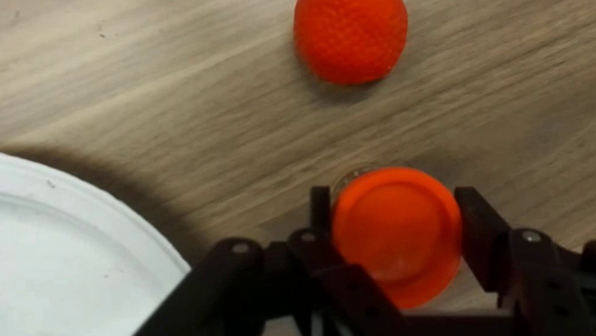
- Of the round red-orange plushy at column 350, row 26 and the spot at column 422, row 121, is the latter farther from the camera?
- yes
- I want the one farther from the camera, the spot at column 185, row 94 or the orange lid at column 399, row 234. Reply in plain English.
- The spot at column 185, row 94 is farther.
- Can you tell how far the spot at column 168, row 318 is from the camera in centimetres? Roughly is fine. Reply in plain English.
- Looks like 9 centimeters.
- From where this photo was taken, how far away is the spot at column 575, row 142 in centimetres? Roughly is fine. Reply in plain English.
- 21 centimeters or so.
- Report the depth value at the spot at column 179, row 227. Give it in centimetres. Roughly is fine. Reply in plain English.
- 21 centimeters from the camera.
